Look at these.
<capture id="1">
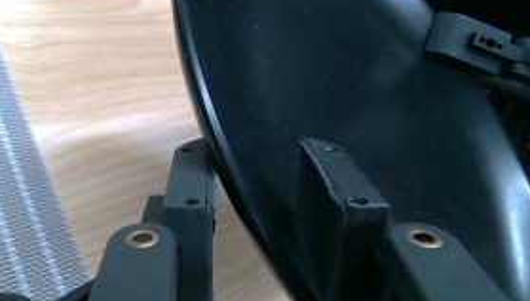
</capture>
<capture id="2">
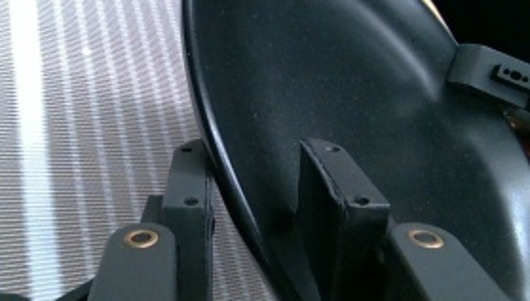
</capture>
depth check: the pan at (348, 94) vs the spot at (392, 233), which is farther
The pan at (348, 94)
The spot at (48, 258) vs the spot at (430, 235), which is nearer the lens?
The spot at (430, 235)
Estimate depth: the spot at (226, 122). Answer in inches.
4.2 in
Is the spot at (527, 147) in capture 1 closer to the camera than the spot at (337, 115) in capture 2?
No
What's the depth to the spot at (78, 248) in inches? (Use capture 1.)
6.8 in
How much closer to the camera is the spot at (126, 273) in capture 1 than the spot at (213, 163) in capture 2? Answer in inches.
1.2 in
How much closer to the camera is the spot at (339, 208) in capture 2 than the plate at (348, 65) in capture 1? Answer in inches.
5.0 in
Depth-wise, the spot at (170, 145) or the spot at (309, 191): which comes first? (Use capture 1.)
The spot at (309, 191)
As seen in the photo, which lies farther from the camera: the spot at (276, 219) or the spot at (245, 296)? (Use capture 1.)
The spot at (245, 296)
